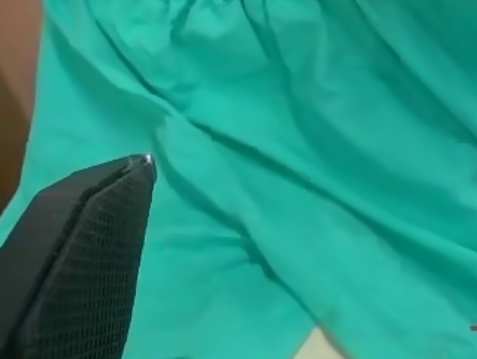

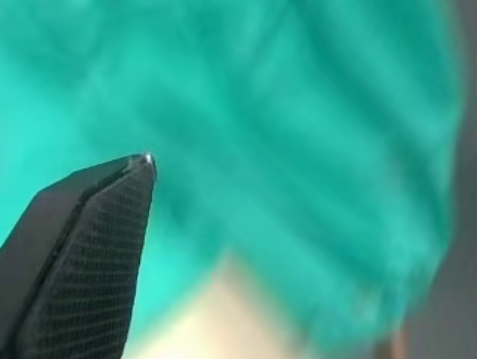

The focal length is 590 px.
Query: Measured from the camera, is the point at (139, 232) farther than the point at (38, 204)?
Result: yes
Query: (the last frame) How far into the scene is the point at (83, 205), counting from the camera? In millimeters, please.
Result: Roughly 80 mm.
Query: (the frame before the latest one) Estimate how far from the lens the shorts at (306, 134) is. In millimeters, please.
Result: Roughly 374 mm.
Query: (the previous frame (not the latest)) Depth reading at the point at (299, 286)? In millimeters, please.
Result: That's 336 mm.
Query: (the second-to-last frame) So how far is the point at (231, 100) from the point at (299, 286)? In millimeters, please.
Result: ~127 mm
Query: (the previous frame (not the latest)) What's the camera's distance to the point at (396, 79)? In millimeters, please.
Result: 354 mm or so.
